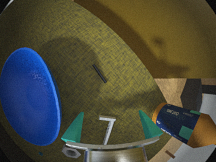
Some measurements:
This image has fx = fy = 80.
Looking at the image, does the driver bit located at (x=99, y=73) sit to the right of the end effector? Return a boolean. false
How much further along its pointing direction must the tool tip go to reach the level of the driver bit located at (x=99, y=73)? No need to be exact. around 0.04 metres
